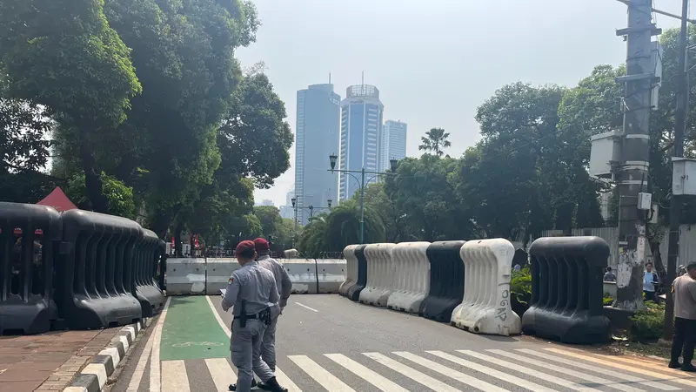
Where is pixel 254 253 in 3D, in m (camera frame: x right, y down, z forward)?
(-1.08, 0.66, 7.18)

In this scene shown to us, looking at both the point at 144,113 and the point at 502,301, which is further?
the point at 144,113

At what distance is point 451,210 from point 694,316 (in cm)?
3923

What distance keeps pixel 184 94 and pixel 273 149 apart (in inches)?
731

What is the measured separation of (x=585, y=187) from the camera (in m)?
35.8

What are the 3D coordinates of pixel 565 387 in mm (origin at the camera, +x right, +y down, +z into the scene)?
(2661, 2341, 7602)

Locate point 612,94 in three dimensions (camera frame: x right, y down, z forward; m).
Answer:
(12.70, -4.87, 29.81)

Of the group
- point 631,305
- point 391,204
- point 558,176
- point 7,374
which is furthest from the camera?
point 391,204

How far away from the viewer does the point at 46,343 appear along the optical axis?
944 cm

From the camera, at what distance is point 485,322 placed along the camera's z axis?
1269cm

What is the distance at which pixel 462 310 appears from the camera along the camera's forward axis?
13938 mm

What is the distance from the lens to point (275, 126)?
38281mm

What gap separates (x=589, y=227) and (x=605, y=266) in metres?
30.6

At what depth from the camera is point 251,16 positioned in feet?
92.4

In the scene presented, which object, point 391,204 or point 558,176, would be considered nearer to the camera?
point 558,176

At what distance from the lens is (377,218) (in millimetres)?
48062

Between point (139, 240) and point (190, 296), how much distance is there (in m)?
8.19

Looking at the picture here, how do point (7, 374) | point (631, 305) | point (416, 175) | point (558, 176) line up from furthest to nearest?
point (416, 175) → point (558, 176) → point (631, 305) → point (7, 374)

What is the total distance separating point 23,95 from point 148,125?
196 inches

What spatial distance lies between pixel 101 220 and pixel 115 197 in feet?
28.6

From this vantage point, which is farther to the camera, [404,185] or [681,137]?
[404,185]

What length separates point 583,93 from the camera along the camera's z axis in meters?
31.8

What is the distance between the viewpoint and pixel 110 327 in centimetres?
1179
